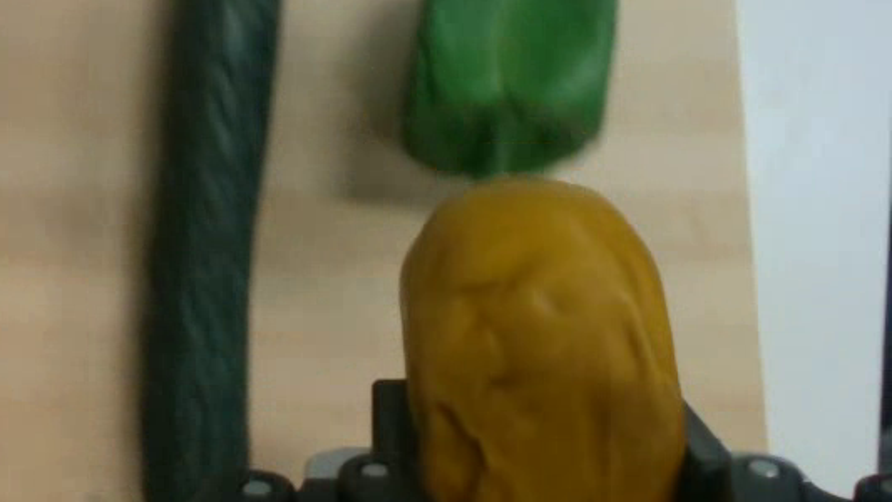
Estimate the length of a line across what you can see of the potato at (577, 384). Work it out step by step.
Real size ≈ 3.7 cm
Edge pixels: (410, 401), (677, 374)
Size in the image = sqrt((677 - 410)^2 + (401 - 374)^2) = 268 px
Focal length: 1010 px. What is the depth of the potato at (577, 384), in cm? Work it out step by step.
Distance = focal length * real size / size in the image = 1010 * 3.7 / 268 = 13.9 cm
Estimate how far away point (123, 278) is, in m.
0.35
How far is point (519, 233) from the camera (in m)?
0.14
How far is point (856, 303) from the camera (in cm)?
38.6
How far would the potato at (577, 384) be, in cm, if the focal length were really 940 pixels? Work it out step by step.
Distance = focal length * real size / size in the image = 940 * 3.7 / 268 = 13.0 cm
